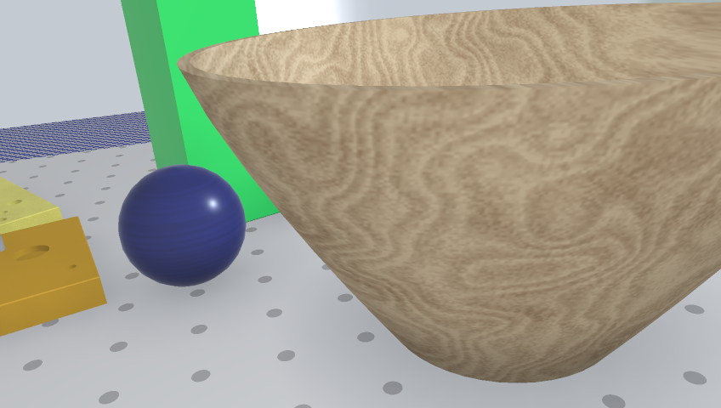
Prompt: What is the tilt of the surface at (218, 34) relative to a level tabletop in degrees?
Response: 90 deg

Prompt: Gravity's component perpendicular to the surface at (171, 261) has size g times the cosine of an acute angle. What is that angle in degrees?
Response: 79 deg

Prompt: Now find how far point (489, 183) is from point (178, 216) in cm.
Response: 16.3 centimetres

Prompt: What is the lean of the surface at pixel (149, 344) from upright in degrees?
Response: 90 deg

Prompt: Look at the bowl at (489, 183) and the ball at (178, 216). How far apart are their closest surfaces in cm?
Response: 4.0 centimetres

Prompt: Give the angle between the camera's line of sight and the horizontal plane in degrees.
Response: 22 deg

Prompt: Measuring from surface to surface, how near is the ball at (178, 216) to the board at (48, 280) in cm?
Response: 1.4 centimetres

